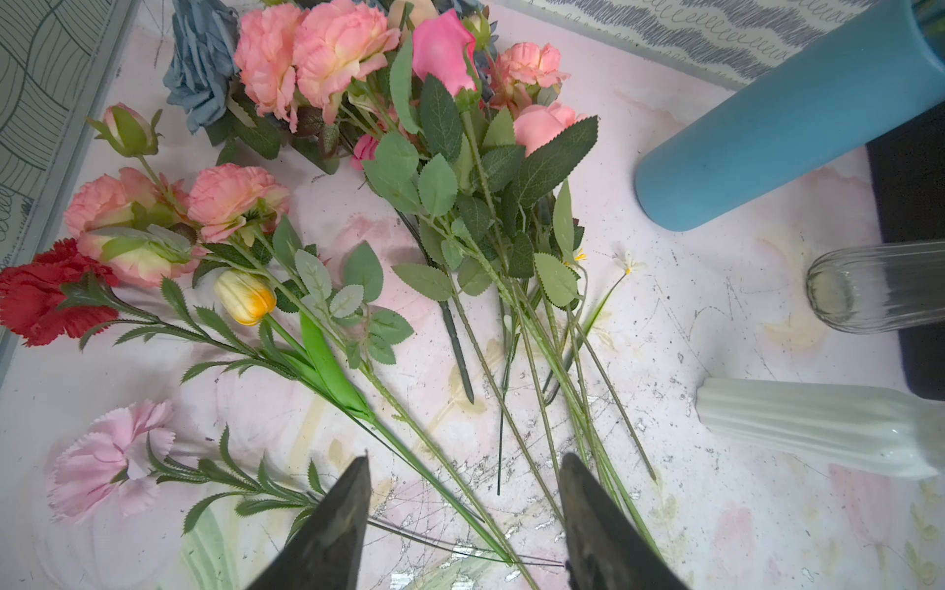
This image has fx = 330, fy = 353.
Before grasping the white ribbed vase at pixel (775, 410), does the gripper need to go left?
no

L/R offset to the pale pink carnation at pixel (110, 451) from the tips? Tell me briefly.
0.224 metres to the left or so.

Sideways adjustment for the yellow bud at pixel (247, 298)? Answer in a sentence.
That's 0.164 metres to the left.

What advance is still needed to bring the fingertips level with the white ribbed vase at pixel (775, 410)? Tell me briefly.
Approximately 0.151 metres.

What advance is still needed to bring the fingertips level with the yellow bud at pixel (247, 298)? Tell me briefly.
0.157 metres in the pointing direction.

Would the pale pink carnation at pixel (110, 451) remain out ahead of the end effector after it moves 0.1 metres forward?
no

